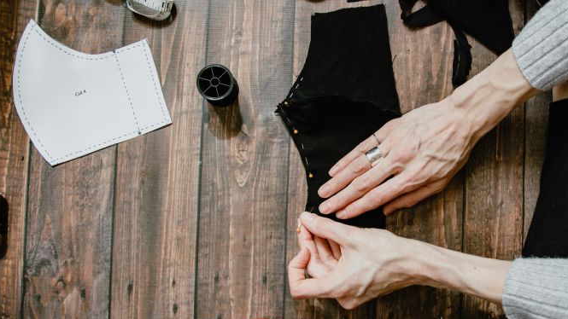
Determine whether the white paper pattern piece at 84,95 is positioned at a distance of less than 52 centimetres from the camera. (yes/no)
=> no
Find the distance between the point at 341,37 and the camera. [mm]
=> It's about 687 millimetres away.
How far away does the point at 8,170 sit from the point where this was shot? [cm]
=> 69.0 centimetres.
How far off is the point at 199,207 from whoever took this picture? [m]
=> It's roughly 0.687 metres from the lens.
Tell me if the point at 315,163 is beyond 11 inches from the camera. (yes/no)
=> yes
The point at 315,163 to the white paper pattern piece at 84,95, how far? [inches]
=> Straight line: 10.6 inches.
